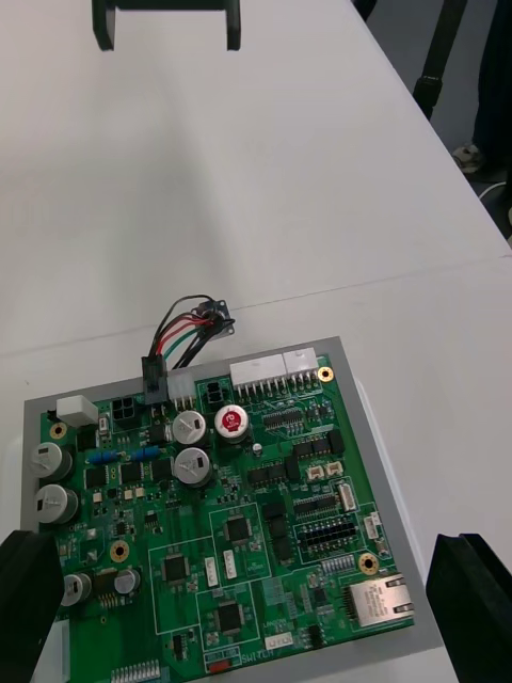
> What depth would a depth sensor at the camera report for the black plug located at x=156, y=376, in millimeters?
235 mm.
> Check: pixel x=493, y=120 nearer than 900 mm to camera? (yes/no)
No.
